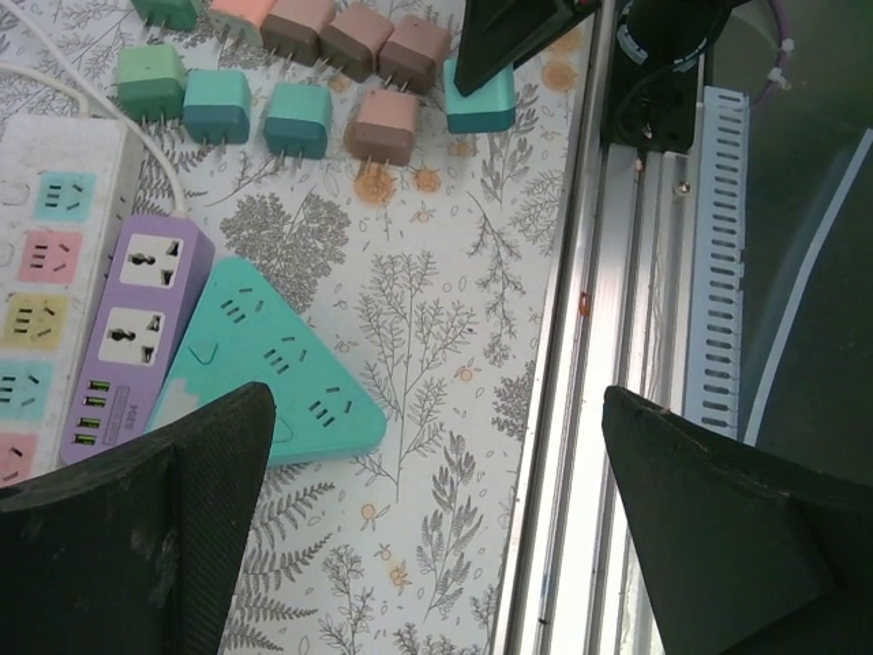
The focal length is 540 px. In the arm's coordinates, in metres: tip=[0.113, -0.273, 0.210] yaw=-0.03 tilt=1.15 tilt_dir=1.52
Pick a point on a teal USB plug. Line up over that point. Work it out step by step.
Teal USB plug: pixel (216, 115)
Where the gripper would land: (424, 444)
Error right in the image ≈ -0.149 m
Error up in the image ≈ 0.221 m
Image right, in the arm's axes = (cos(yaw), sin(yaw)) = (cos(-0.03), sin(-0.03)) = (1.000, -0.030)
Image up, in the arm's axes = (-sin(yaw), cos(yaw)) = (0.030, 1.000)
Move = error right × image right + error up × image up = -0.149 × (1.000, -0.030) + 0.221 × (0.030, 1.000) = (-0.142, 0.225) m
Goal = tip + move = (0.113, -0.273) + (-0.142, 0.225) = (-0.029, -0.048) m
Distance to move = √((-0.142)² + 0.225²) = 0.266 m
Lined up already (within 0.02 m)? 0.266 ≥ 0.02, so no
